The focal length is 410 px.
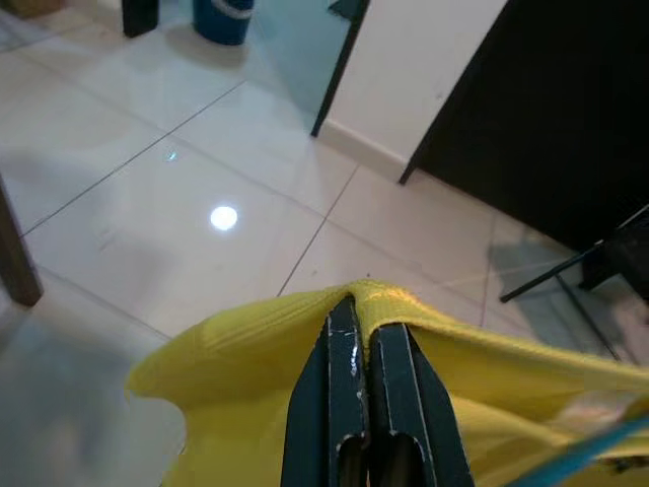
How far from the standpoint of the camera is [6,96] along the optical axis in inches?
39.10

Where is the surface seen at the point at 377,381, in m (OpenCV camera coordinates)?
(0.010, 0.026, 0.076)

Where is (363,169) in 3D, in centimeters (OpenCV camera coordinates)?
(11.8, -22.7, 130.2)

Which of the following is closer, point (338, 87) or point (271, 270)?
point (271, 270)

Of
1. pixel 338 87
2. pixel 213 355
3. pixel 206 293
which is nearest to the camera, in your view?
pixel 213 355

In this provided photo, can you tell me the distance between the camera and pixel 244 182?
3.612 ft

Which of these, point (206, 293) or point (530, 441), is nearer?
point (530, 441)

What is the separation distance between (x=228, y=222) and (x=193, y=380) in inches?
34.42

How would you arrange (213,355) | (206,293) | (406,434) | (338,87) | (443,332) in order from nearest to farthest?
(406,434)
(443,332)
(213,355)
(206,293)
(338,87)

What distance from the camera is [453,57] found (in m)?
1.07

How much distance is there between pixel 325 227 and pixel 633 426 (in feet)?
3.27

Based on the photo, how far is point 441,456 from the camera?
64 mm

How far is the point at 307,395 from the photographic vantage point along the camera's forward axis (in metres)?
0.07

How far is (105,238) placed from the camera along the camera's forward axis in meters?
0.88

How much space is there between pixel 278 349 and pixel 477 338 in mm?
60

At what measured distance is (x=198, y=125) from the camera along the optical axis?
1.17 meters

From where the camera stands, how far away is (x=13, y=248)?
0.63m

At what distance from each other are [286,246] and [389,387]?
0.96 m

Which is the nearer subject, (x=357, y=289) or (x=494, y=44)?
(x=357, y=289)

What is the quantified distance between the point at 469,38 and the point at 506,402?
1122 millimetres

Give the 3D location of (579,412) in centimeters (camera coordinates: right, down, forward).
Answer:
(7.3, 5.0, 11.7)

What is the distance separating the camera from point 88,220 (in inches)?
34.98
